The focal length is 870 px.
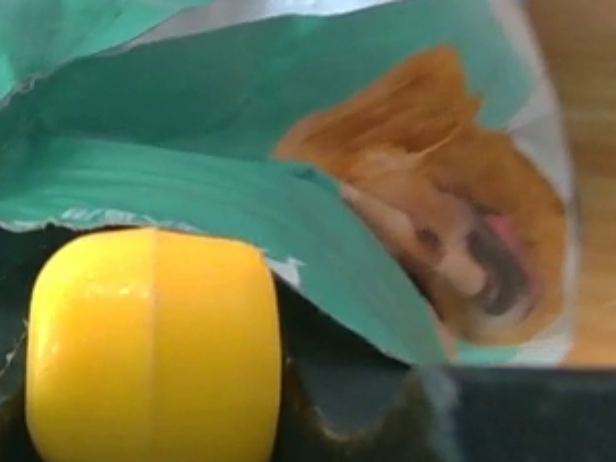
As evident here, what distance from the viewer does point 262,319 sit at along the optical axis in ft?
0.26

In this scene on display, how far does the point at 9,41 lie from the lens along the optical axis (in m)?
0.12

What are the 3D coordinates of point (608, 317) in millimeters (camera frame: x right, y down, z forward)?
(115, 32, 358)

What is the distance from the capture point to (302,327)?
3.79 inches

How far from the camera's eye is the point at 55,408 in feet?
0.24

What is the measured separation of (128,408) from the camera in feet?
0.24

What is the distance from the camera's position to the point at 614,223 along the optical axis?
1.182ft

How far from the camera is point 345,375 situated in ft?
0.27

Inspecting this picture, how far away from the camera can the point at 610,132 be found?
36.5 centimetres

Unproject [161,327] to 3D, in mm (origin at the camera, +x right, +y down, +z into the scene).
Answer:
(-13, 8, 75)

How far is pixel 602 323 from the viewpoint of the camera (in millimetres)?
360

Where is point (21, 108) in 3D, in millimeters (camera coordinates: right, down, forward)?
(-41, -18, 121)
